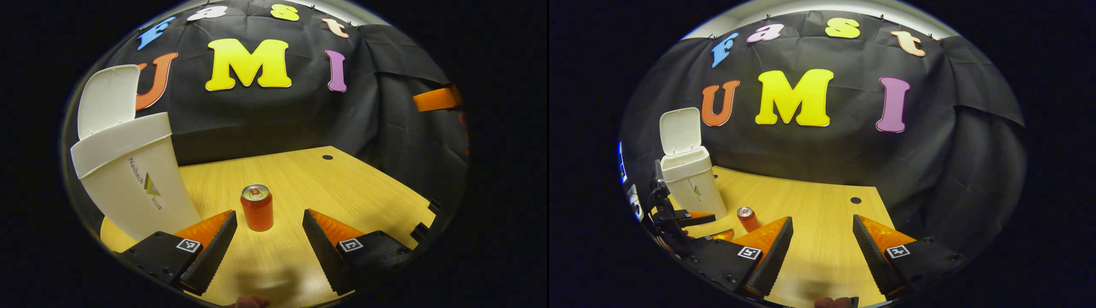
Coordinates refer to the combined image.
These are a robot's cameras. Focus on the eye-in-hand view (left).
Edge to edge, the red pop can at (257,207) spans 5.1 centimeters.
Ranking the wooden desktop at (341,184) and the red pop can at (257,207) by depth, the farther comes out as the wooden desktop.
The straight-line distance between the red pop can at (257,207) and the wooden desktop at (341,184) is 29.6 centimeters.
